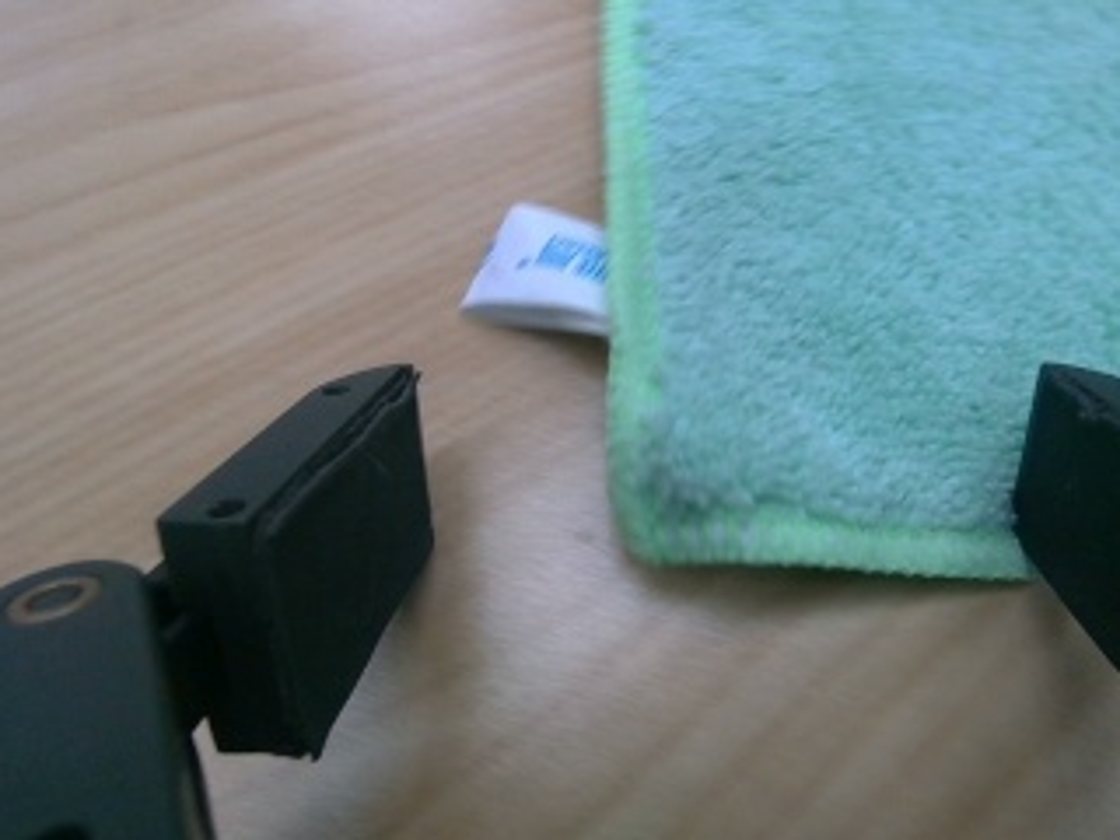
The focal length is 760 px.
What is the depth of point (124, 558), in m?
0.098
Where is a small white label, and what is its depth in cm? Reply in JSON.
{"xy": [540, 267], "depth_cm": 11.3}
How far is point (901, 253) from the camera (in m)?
0.108
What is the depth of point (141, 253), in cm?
11.8
